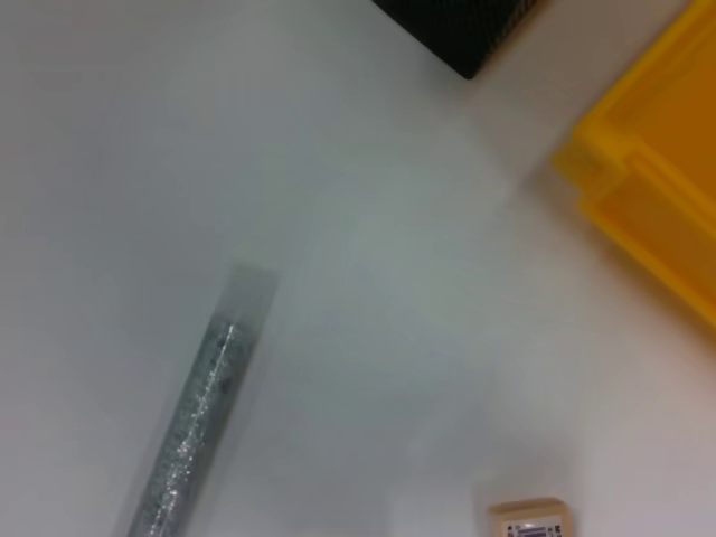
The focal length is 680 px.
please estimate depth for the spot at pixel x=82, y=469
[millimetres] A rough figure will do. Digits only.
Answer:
197
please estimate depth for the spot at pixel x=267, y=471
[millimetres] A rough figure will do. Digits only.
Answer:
201
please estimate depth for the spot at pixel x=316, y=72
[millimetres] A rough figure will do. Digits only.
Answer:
220
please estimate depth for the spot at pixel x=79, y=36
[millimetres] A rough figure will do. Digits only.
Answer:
215
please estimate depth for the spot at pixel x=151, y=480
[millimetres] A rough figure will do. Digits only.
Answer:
195
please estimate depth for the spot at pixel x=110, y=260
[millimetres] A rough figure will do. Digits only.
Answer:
206
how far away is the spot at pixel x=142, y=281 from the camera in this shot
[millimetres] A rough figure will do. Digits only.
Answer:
206
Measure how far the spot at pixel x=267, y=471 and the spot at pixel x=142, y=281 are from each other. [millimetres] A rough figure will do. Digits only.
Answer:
68
